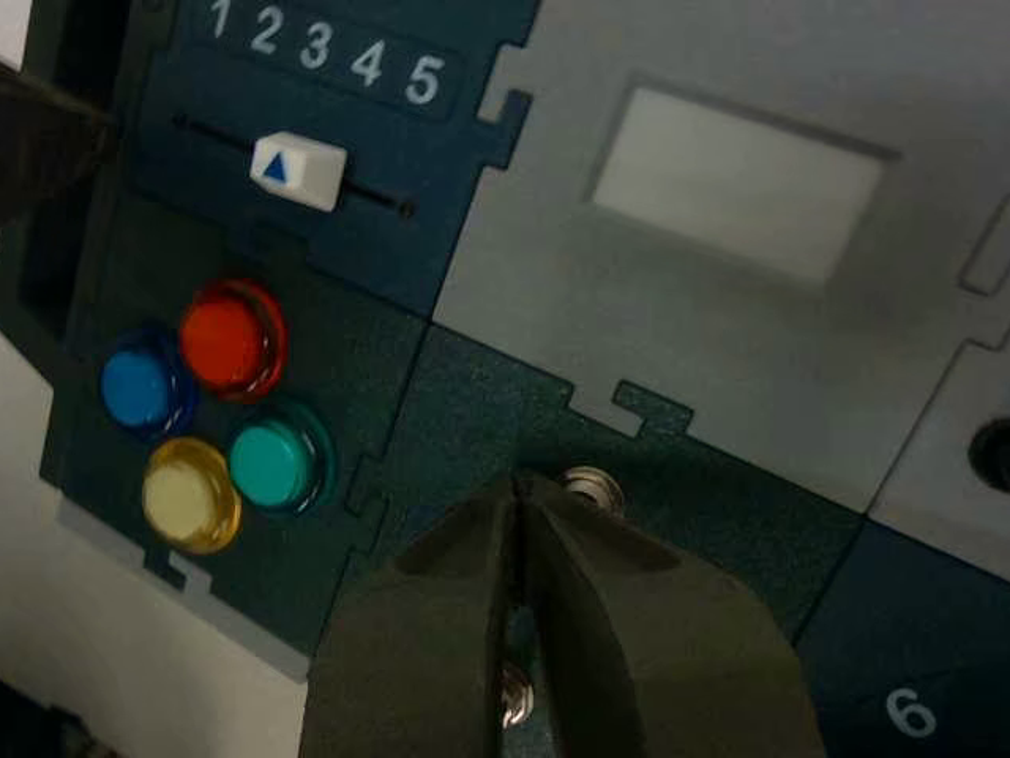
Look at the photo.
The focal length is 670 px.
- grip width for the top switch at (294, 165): 1.4 centimetres
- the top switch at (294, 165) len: 2.0 centimetres
